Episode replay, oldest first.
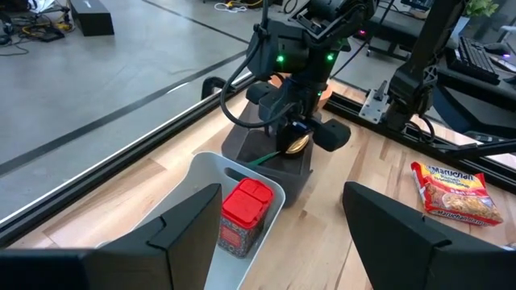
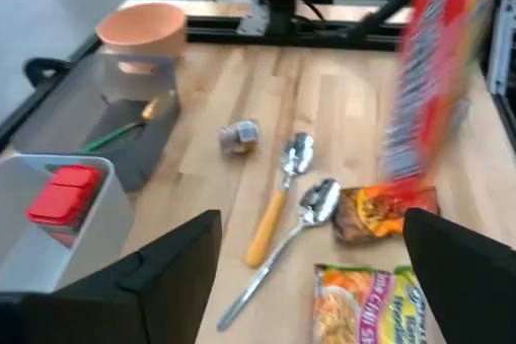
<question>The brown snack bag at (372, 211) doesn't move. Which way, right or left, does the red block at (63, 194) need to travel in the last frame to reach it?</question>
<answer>Right.</answer>
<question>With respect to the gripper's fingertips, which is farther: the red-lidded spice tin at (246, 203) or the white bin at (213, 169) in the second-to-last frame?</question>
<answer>The white bin.</answer>
